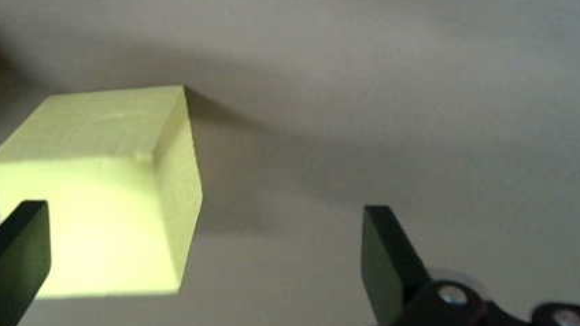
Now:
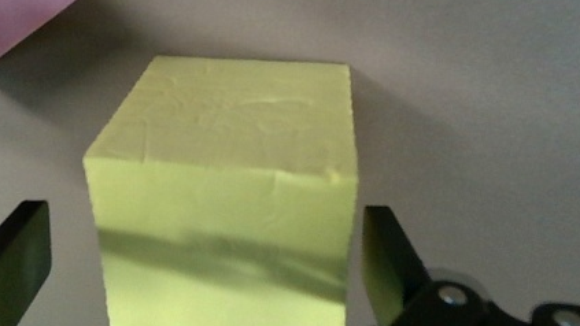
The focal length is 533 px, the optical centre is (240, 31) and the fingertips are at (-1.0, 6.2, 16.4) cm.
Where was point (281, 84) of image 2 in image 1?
[130, 103]
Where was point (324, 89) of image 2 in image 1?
[158, 103]
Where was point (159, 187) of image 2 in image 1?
[31, 177]
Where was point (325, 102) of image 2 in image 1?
[155, 111]
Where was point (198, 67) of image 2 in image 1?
[76, 99]
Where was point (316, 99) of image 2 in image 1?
[149, 110]
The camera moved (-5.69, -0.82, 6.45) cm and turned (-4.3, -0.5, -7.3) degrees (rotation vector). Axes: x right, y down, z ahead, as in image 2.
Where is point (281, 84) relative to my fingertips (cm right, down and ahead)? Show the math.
Match in image 1: (130, 103)
Lens distortion: small
Without the rotation = (130, 103) rotated by (4.3, 0.5, 7.3) degrees = (130, 49)
Shift in x = 130 - 281 = -151 px
Pixels from centre = 130 - 240 = -110 px
Depth = (focal length * move right - pixels from centre * move ahead) / shift = (533 * (-5.69) - (-110) * 6.45) / (-151) = (-3032.77 - (-709.5)) / (-151) = -2323.27 / (-151) = 15.4 cm
Right of the camera = (x - centre x) * depth / focal length = (281 - 240) * 15.4 / 533 = 1.2 cm
Down from the camera = (y - centre y) * depth / focal length = (84 - 31) * 15.4 / 533 = 1.5 cm
From the fingertips = (right, down, depth) - fingertips = (1.2, 1.5, 15.4) - (-1.0, 6.2, 16.4) = (2.2, -4.7, -1.0) cm
Is that point where the fingertips would close? no
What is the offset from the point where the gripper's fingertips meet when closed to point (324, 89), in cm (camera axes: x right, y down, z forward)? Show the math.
Match in image 1: (158, 103)
Lens distortion: small
Without the rotation = (158, 103) rotated by (4.3, 0.5, 7.3) degrees = (157, 52)
Shift in x = 157 - 324 = -167 px
Pixels from centre = 157 - 240 = -83 px
Depth = (focal length * move right - pixels from centre * move ahead) / shift = (533 * (-5.69) - (-83) * 6.45) / (-167) = (-3032.77 - (-535.35)) / (-167) = -2497.42 / (-167) = 15.0 cm
Right of the camera = (x - centre x) * depth / focal length = (324 - 240) * 15.0 / 533 = 2.4 cm
Down from the camera = (y - centre y) * depth / focal length = (89 - 31) * 15.0 / 533 = 1.6 cm
From the fingertips = (right, down, depth) - fingertips = (2.4, 1.6, 15.0) - (-1.0, 6.2, 16.4) = (3.4, -4.6, -1.4) cm
Is that point where the fingertips would close? no
